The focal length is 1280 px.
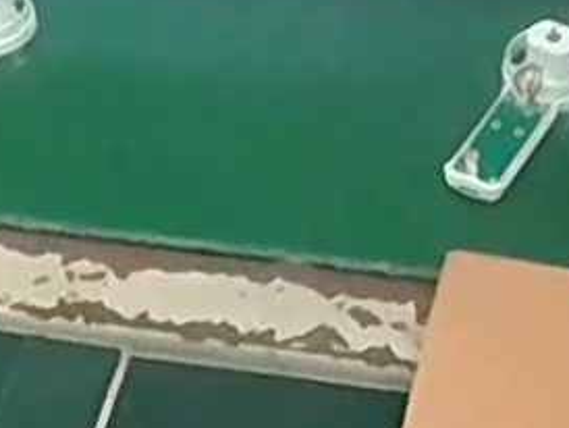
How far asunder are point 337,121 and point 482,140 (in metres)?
0.20

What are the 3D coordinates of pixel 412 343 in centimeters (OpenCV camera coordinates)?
(4.7, 4.7, 47.0)

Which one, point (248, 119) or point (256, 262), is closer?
point (256, 262)

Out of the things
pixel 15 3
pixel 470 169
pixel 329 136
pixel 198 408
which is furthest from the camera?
pixel 329 136

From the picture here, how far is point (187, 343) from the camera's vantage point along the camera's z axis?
48.2cm

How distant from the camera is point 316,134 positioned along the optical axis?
73.5cm

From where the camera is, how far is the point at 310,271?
50.3cm

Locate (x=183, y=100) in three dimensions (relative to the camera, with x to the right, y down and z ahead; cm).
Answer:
(-6.3, -7.0, 78.9)

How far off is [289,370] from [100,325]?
3.00 inches

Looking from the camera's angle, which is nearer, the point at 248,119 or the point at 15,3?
the point at 15,3

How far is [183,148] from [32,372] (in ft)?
1.10

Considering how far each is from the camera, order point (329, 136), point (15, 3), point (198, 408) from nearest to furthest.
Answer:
point (198, 408) < point (15, 3) < point (329, 136)

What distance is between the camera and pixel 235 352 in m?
0.48

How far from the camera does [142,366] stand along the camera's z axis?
47.8 cm

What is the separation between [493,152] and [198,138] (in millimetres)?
304

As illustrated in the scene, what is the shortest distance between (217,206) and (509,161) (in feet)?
1.03

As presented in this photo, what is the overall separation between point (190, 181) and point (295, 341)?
34.3cm

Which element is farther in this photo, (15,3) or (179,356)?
(15,3)

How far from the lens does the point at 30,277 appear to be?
50.8cm

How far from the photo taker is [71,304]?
0.49 m

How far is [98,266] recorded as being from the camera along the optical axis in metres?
0.51

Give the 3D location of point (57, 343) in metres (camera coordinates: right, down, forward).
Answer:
(-0.086, 0.049, 0.487)

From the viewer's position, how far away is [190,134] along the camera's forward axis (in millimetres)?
794
